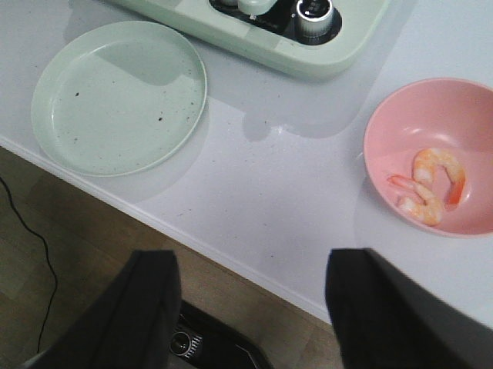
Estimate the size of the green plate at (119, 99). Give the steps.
Actual span ≈ 18.2 cm
Opposite edges: (33, 98), (205, 98)
Span in pixels = 205 - 33 = 172 px
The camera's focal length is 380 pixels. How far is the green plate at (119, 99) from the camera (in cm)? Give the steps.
Distance from the camera = focal length * actual span / span in pixels = 380 * 18.2 / 172 = 40.2 cm
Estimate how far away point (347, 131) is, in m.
0.38
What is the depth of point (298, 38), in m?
0.34
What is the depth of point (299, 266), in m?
0.33
